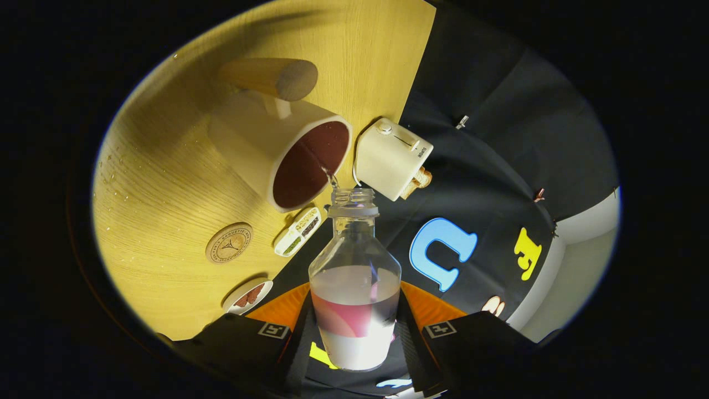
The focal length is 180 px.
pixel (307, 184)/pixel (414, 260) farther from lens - Pixel (414, 260).
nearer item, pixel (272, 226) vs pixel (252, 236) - Pixel (252, 236).
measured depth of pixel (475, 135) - 86.9 cm.
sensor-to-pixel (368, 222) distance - 11.1 cm.
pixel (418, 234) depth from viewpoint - 73.6 cm.
